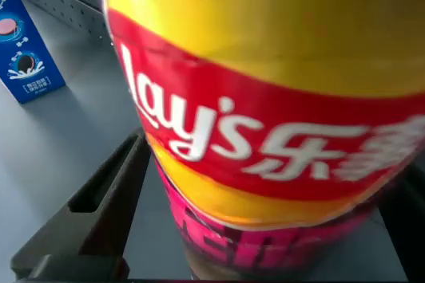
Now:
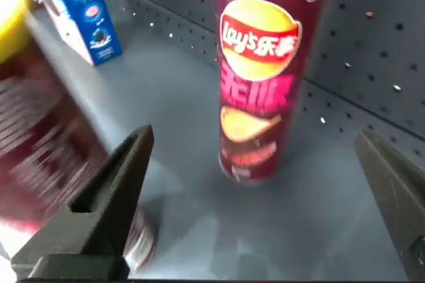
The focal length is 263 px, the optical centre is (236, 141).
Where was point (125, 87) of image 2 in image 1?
[59, 134]
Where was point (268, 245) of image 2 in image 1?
out of view
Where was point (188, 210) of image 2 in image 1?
out of view
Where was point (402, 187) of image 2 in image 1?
on the gripper
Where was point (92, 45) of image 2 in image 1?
[12, 75]
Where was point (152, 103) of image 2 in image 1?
[95, 160]
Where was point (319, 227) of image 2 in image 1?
out of view
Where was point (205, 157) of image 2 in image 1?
[167, 258]
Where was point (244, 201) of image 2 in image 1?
out of view
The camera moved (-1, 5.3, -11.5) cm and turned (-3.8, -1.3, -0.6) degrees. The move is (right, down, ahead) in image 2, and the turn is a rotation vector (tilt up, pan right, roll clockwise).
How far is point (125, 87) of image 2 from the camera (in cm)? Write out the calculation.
In image 1: (59, 134)
Lens distortion: small
With the camera's turn undone = (59, 134) rotated by (3.8, 1.3, 0.6) degrees = (67, 115)
Disparity in x = 67 − 125 = -58 px
Pixels from centre = 67 − 236 = -169 px
Depth = (focal length × move right − pixels from centre × move ahead) ÷ disparity = (263 × (-1) − (-169) × (-11.5)) ÷ (-58) = (-263 − 1943.5) ÷ (-58) = -2206.5 ÷ (-58) = 38.0 cm
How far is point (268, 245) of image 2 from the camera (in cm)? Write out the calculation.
In image 1: out of view, so can't triangulate
Depth by eye ≈ 26.5 cm
